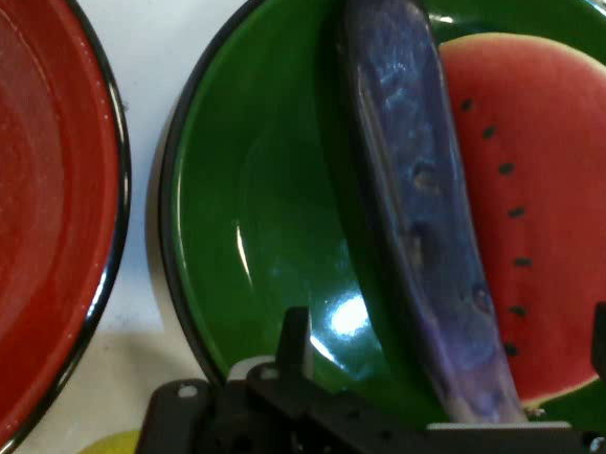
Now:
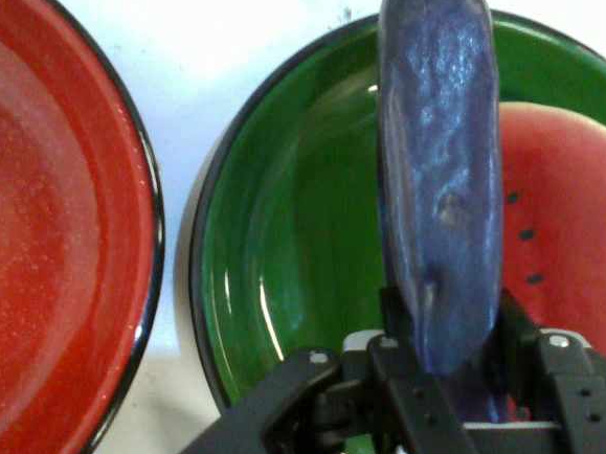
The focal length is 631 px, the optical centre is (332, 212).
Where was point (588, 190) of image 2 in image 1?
[568, 119]
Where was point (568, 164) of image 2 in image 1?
[547, 94]
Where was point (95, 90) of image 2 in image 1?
[56, 23]
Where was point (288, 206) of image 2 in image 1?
[262, 147]
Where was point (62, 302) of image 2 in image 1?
[29, 245]
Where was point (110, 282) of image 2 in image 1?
[77, 221]
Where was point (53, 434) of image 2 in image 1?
[21, 373]
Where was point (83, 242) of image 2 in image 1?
[49, 183]
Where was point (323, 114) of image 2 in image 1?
[296, 51]
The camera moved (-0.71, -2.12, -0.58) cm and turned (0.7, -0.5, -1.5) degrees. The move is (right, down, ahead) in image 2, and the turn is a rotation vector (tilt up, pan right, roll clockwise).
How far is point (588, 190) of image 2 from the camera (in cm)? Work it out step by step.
In image 1: (568, 119)
Lens distortion: small
Without the rotation = (568, 119) rotated by (-0.7, 0.5, 1.5) degrees = (576, 133)
Disparity in y = 133 − 190 = -57 px
Pixels from centre = 133 − 212 = -79 px
Depth = (focal length × move down − pixels from centre × move ahead) ÷ disparity = (631 × (-2.12) − (-79) × (-0.58)) ÷ (-57) = (-1337.72 − 45.82) ÷ (-57) = -1383.54 ÷ (-57) = 24.3 cm
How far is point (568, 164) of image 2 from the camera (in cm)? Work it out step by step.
In image 1: (547, 94)
Lens distortion: small
Without the rotation = (547, 94) rotated by (-0.7, 0.5, 1.5) degrees = (556, 107)
Disparity in y = 107 − 164 = -57 px
Pixels from centre = 107 − 212 = -105 px
Depth = (focal length × move down − pixels from centre × move ahead) ÷ disparity = (631 × (-2.12) − (-105) × (-0.58)) ÷ (-57) = (-1337.72 − 60.9) ÷ (-57) = -1398.62 ÷ (-57) = 24.5 cm
